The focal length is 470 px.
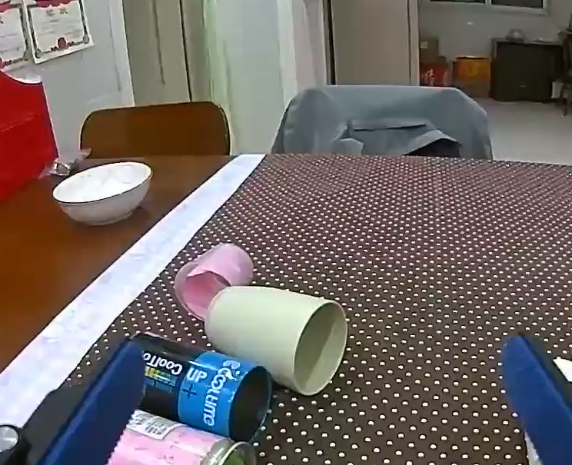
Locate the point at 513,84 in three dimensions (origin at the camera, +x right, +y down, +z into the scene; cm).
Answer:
(226.8, -147.8, 418.0)

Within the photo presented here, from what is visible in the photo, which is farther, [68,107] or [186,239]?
[68,107]

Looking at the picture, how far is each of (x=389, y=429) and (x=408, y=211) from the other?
1.257 ft

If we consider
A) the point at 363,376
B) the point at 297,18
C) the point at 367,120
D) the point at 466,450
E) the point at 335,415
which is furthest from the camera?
the point at 297,18

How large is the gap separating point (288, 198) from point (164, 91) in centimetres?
196.3

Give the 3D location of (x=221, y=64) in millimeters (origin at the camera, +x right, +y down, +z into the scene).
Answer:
(-348, -883, 2376)

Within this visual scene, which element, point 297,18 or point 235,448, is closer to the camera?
point 235,448

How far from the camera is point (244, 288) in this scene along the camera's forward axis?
0.403 meters

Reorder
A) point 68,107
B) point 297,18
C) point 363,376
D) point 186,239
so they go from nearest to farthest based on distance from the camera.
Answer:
point 363,376
point 186,239
point 68,107
point 297,18

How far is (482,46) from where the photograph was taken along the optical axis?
445.3 cm

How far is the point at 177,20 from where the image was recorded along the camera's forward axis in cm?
228.5

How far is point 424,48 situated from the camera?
4549 mm

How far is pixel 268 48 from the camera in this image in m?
2.367

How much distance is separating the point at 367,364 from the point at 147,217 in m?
0.451

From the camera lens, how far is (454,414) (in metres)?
0.336

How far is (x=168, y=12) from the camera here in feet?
7.401

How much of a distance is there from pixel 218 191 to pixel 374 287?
1.207ft

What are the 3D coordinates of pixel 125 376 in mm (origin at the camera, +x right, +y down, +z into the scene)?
(-38, 34, 103)

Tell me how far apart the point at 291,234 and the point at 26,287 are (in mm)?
365

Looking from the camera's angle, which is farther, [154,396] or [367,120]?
[367,120]

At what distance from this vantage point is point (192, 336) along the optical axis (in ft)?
1.492

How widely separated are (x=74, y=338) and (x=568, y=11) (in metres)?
5.311

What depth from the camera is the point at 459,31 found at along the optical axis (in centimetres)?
447.1
